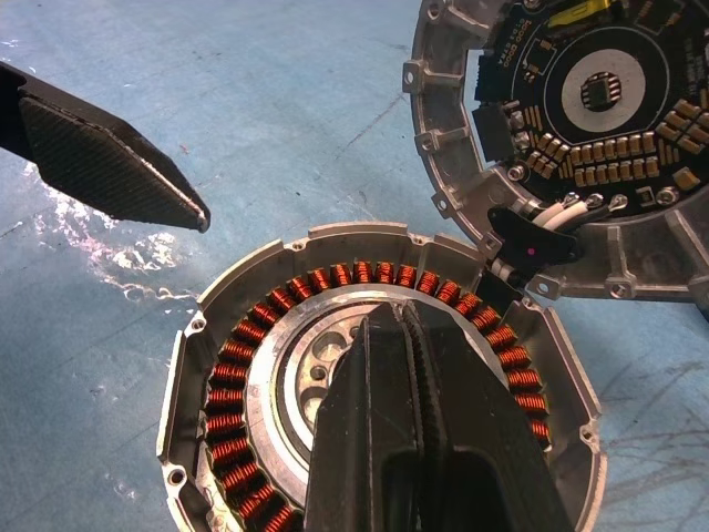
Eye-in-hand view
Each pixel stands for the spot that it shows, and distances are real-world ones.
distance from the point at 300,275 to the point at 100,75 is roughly 187mm
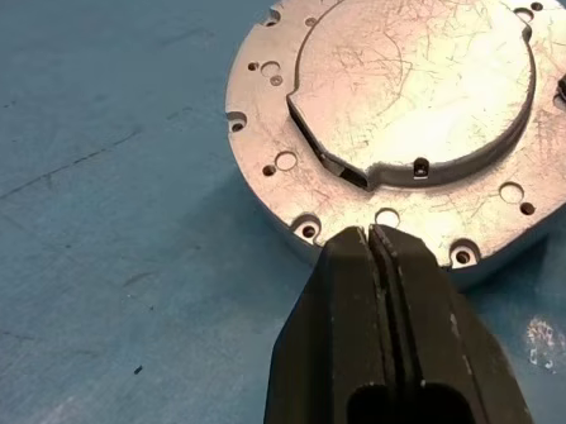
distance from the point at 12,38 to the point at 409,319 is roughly 213mm
